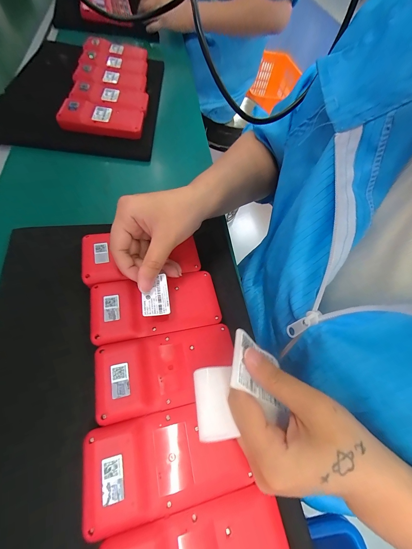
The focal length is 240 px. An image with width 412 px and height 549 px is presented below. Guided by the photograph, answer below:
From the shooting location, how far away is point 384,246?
0.166m

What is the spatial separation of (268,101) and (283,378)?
4.998ft

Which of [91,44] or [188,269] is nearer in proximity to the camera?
[188,269]

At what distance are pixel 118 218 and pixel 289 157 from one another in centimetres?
18.5

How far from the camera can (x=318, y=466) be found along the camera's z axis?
0.128 m

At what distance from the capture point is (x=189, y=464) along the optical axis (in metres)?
0.176

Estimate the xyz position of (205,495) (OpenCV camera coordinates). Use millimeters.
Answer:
(-1, 159, 169)

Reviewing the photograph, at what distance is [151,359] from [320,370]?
137mm

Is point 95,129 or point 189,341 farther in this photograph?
point 95,129

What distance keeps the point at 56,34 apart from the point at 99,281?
63.8 centimetres

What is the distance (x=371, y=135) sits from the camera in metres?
0.160

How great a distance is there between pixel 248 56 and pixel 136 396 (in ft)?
2.925

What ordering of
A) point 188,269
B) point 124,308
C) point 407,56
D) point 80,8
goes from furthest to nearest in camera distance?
point 80,8 > point 188,269 > point 124,308 > point 407,56

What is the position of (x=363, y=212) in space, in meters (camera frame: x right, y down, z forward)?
(0.118, -0.047, 0.176)

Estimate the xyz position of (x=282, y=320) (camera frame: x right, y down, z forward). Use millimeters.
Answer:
(69, 42, 213)

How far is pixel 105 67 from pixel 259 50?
505mm

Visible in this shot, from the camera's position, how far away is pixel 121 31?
575mm

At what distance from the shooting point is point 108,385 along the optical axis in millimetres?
188

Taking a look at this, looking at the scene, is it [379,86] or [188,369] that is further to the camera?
[188,369]

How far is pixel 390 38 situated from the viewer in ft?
0.491

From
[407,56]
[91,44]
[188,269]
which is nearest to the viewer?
[407,56]

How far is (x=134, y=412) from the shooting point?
0.607 ft

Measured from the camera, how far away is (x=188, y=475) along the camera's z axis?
0.172 m
